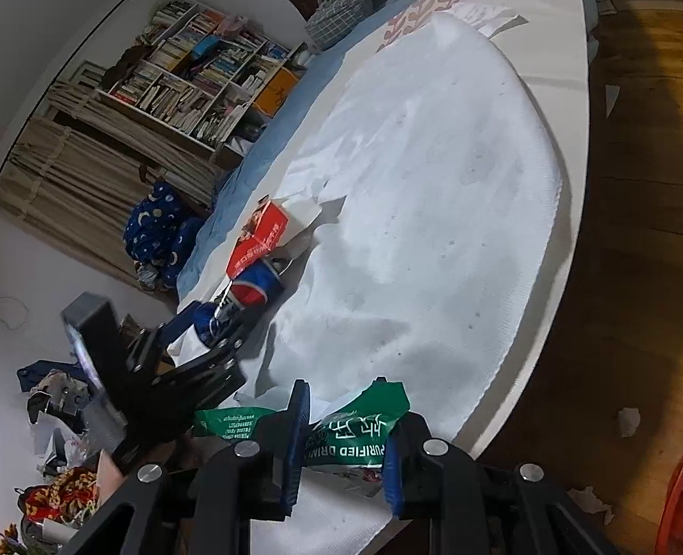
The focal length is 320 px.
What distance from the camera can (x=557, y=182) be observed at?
0.529 feet

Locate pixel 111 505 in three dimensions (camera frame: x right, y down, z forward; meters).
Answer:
(-0.056, 0.053, 0.048)

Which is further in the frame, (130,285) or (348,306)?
(130,285)

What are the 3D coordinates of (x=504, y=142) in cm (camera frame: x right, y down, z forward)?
(11.3, -9.7, 19.1)

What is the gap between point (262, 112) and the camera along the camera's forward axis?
6.867 ft

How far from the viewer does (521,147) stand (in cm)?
18.0

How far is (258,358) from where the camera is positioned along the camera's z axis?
260mm

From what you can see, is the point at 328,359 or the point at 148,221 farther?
the point at 148,221

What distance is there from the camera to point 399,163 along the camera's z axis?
0.894 ft

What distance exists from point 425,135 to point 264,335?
22.5cm

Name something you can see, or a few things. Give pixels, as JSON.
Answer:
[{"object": "wooden floor", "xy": [664, 212]}]

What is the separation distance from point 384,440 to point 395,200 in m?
0.194

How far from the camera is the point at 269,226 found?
0.966 ft

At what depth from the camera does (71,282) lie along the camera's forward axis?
6.490ft

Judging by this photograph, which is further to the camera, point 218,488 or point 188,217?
point 188,217

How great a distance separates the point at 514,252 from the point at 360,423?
12.9cm

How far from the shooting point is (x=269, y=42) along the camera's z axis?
2.269m

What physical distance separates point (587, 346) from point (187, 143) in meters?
2.658
